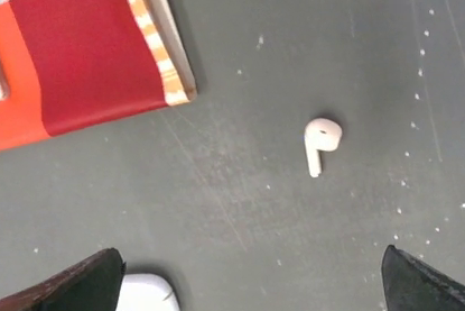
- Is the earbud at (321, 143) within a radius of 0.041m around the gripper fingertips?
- No.
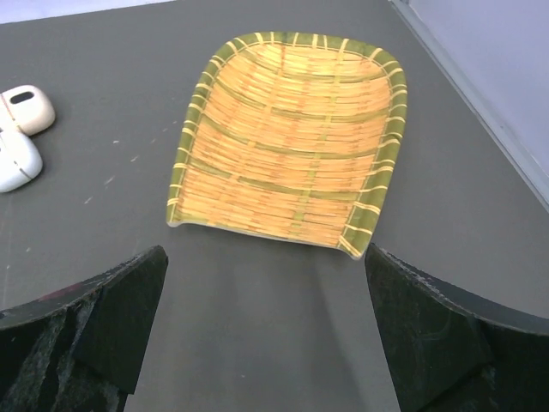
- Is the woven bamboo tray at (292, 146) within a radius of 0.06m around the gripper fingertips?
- No.
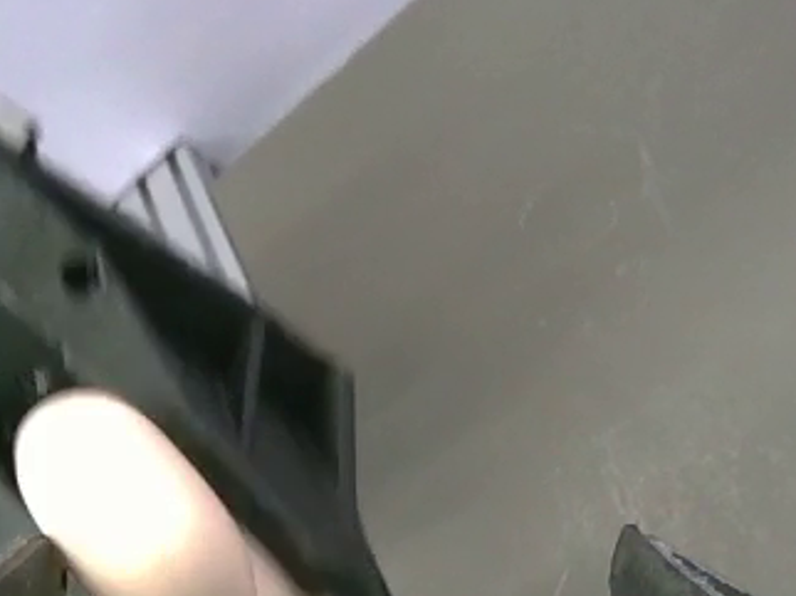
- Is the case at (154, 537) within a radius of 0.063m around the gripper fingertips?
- Yes.
